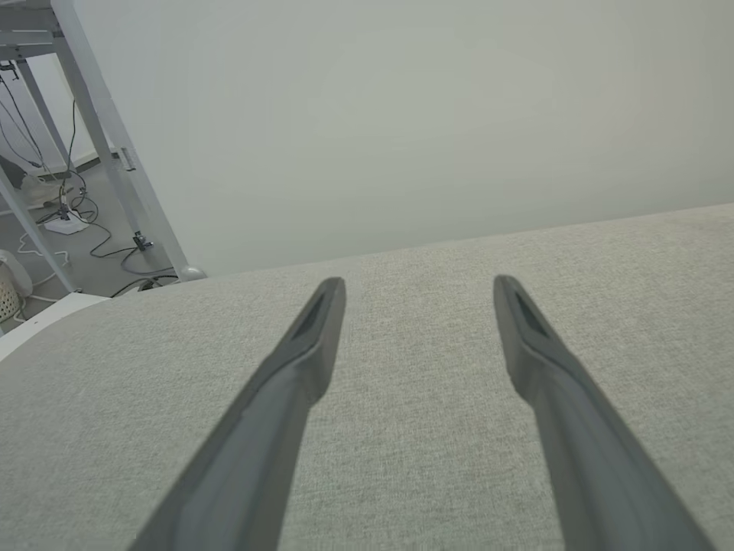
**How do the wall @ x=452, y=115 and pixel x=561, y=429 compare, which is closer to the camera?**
The closer one is pixel x=561, y=429.

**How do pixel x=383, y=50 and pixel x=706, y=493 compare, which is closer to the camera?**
The closer one is pixel x=706, y=493.

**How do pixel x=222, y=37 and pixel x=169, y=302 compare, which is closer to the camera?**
The closer one is pixel x=169, y=302.

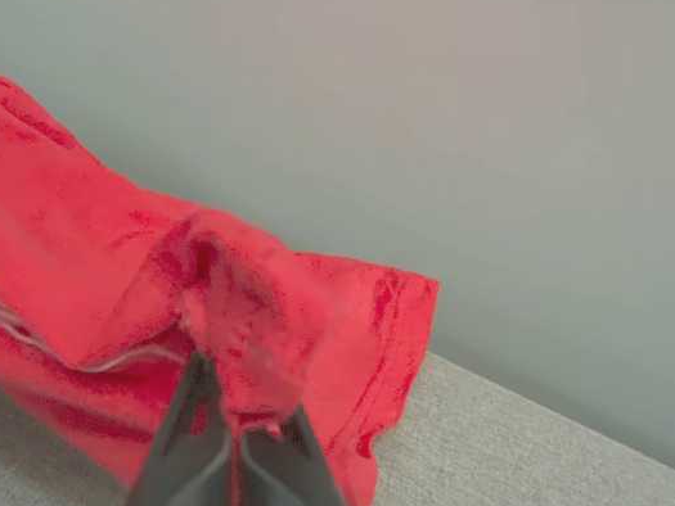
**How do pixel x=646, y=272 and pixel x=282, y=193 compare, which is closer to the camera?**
The closer one is pixel x=646, y=272.

